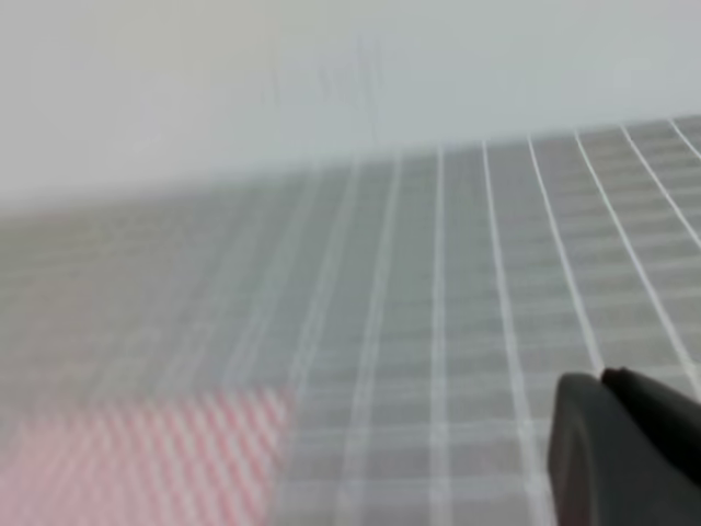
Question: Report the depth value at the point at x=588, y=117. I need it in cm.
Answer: Approximately 74.1 centimetres.

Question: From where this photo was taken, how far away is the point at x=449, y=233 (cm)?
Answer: The point at x=449, y=233 sits about 61.7 centimetres away.

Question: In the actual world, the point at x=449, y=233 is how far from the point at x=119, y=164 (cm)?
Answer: It comes to 42.8 centimetres.

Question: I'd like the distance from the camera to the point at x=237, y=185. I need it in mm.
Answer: 838 millimetres from the camera.

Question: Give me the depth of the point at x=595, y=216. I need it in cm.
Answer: 58.1 centimetres, roughly.

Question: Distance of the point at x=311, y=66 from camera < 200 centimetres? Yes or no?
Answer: yes

